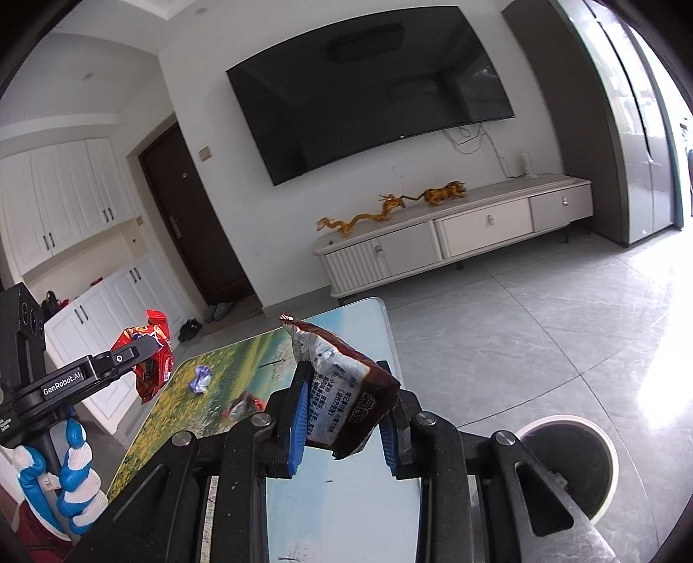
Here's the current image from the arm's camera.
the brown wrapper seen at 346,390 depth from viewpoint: 0.095 m.
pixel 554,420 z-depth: 0.330 m.
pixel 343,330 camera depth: 0.502 m.
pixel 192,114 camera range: 1.284 m.
